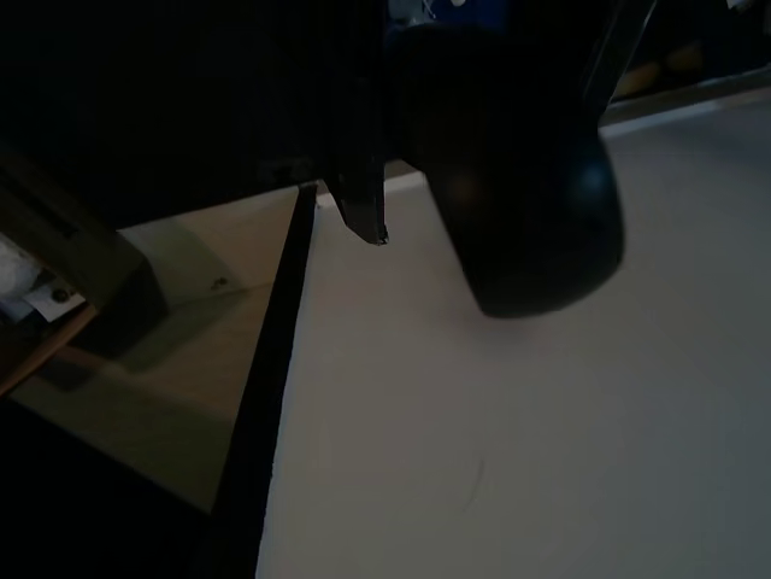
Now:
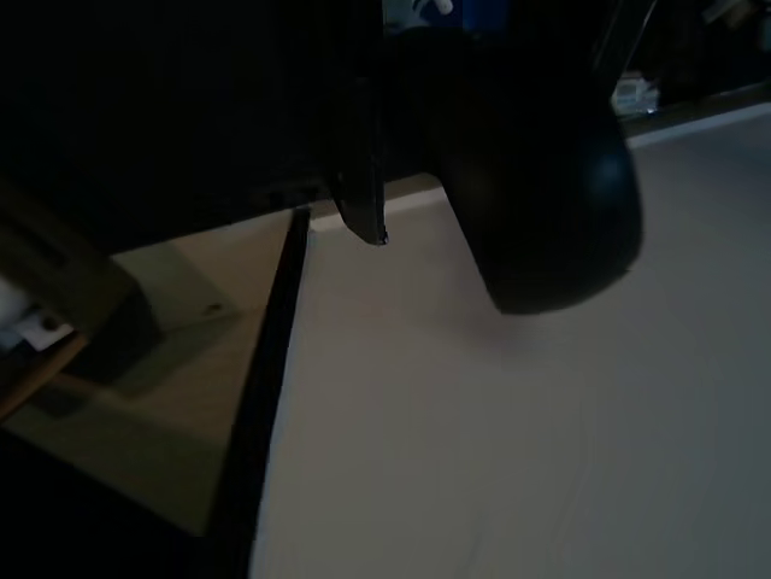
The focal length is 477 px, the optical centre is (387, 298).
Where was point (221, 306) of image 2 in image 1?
[227, 282]
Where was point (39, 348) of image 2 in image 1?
[49, 318]
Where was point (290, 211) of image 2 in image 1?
[297, 188]
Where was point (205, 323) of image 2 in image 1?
[211, 299]
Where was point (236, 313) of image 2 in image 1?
[242, 289]
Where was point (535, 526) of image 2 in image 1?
[538, 472]
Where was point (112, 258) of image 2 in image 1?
[120, 232]
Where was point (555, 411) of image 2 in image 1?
[558, 372]
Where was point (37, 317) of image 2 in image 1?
[48, 288]
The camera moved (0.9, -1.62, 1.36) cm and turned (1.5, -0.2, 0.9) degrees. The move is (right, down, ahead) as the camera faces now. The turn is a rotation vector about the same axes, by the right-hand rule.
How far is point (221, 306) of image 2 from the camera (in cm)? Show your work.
Match in image 1: (227, 282)
Lens distortion: small
With the camera's turn undone = (227, 282) rotated by (-1.5, 0.2, -0.9) degrees = (229, 297)
Shift in y = 297 - 306 = -9 px, too small to triangulate
Depth ≈ 81.5 cm
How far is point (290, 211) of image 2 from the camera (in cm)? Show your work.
Match in image 1: (297, 188)
Lens distortion: small
With the camera's turn undone = (297, 188) rotated by (-1.5, 0.2, -0.9) degrees = (298, 203)
Shift in x = 298 - 290 = 8 px, too small to triangulate
Depth ≈ 73.7 cm
